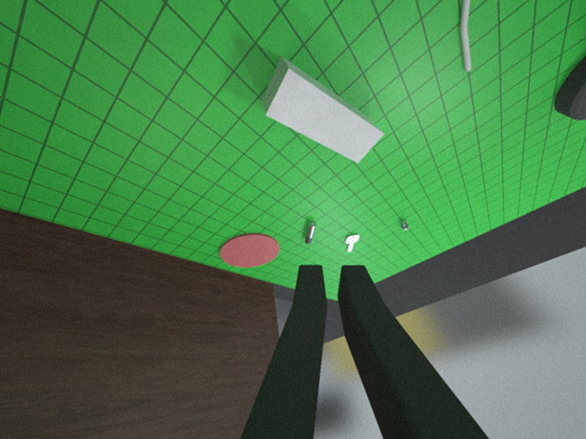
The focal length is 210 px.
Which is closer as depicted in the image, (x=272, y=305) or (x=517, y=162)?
(x=517, y=162)

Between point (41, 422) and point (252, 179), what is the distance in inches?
17.32

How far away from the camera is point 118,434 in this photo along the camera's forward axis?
1.100ft

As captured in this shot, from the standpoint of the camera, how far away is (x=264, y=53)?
5.93 inches

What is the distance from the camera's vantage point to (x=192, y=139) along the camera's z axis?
0.612 feet

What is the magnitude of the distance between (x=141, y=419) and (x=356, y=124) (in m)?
0.55

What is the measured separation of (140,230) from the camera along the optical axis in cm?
25.6

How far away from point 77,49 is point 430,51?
24.5 cm

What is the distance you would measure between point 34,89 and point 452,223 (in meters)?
0.53

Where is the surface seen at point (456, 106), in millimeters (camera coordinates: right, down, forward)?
(160, -111, 210)

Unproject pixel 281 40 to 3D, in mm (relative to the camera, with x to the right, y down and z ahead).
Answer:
(-8, -123, 147)

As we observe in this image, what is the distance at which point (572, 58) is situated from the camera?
0.20 meters

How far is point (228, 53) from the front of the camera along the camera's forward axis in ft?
0.48

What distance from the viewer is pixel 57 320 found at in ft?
1.16

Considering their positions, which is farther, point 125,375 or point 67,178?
point 125,375

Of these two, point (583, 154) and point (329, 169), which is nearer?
point (329, 169)

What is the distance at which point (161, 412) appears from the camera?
386mm
